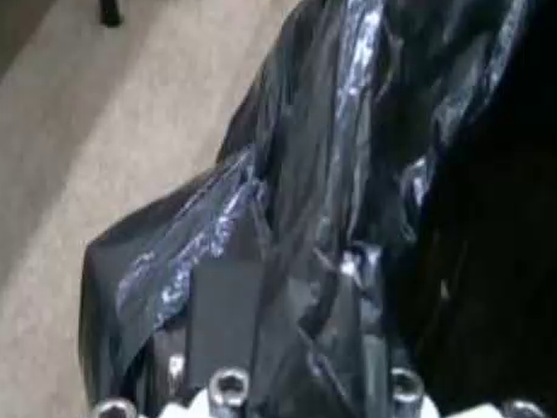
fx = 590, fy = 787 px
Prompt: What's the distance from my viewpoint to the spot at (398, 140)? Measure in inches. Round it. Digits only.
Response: 4

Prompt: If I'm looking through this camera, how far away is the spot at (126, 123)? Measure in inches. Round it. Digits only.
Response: 29

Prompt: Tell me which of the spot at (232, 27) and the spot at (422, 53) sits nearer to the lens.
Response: spot at (422, 53)

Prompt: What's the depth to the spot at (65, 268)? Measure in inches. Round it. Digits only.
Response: 24

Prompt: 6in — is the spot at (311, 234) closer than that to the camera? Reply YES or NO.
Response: YES.

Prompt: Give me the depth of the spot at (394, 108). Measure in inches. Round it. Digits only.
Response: 4

